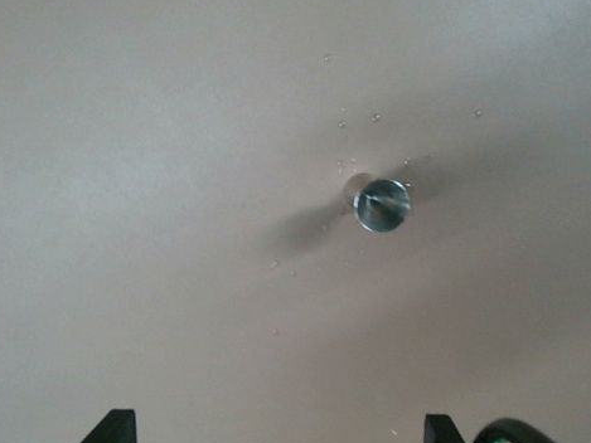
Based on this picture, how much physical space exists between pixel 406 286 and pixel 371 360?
10.1 cm

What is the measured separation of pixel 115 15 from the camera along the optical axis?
50.9 centimetres

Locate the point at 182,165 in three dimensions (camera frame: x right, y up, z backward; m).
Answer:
(-0.121, 0.060, -0.534)

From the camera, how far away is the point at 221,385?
57.7cm

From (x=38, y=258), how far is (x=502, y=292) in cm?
53.2

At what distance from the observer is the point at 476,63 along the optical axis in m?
0.523

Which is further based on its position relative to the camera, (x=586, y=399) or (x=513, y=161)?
(x=586, y=399)

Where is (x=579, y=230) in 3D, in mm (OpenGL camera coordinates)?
(330, -11, -555)

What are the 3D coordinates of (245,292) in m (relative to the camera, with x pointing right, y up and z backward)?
(-0.057, -0.082, -0.558)

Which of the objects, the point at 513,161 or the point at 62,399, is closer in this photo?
the point at 513,161

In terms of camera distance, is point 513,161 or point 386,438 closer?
point 513,161

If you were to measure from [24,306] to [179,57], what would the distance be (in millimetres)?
328

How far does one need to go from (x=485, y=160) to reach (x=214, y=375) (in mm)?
399

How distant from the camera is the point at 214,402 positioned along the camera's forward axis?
580mm

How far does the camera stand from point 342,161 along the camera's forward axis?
537 mm

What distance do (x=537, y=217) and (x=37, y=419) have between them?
2.095 feet

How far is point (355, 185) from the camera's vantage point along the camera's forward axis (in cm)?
54.1

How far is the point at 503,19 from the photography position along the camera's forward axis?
516mm

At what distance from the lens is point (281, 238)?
54.9 cm

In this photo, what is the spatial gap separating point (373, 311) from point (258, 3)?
1.166 ft

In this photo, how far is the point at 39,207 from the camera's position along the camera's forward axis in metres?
0.538
